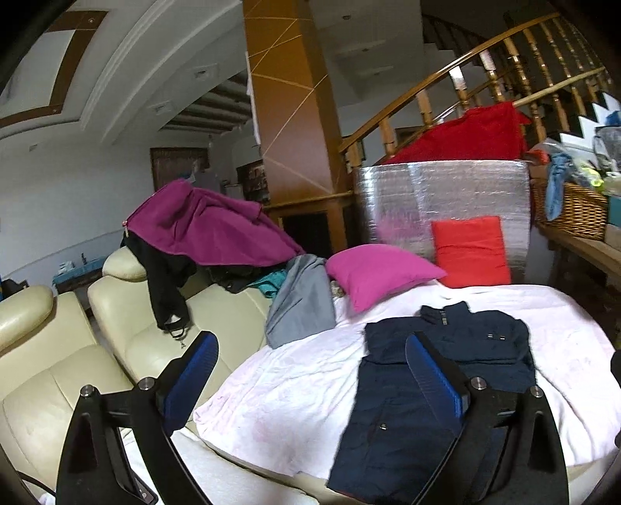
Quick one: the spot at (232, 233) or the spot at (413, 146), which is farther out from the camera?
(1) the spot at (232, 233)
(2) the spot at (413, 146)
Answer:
(2)
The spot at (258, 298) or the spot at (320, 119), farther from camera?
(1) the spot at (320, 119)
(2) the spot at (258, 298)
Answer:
(1)
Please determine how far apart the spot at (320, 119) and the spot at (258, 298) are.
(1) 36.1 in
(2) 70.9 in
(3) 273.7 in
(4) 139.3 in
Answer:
(1)
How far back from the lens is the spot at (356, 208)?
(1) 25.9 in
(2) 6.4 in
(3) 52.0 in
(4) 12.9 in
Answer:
(3)
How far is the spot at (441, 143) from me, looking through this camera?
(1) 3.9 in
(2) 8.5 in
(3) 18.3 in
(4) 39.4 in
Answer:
(4)
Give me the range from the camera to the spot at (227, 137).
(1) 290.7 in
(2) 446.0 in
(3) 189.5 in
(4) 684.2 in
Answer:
(3)
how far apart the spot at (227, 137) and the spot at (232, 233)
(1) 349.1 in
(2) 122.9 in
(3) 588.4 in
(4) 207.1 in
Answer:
(4)
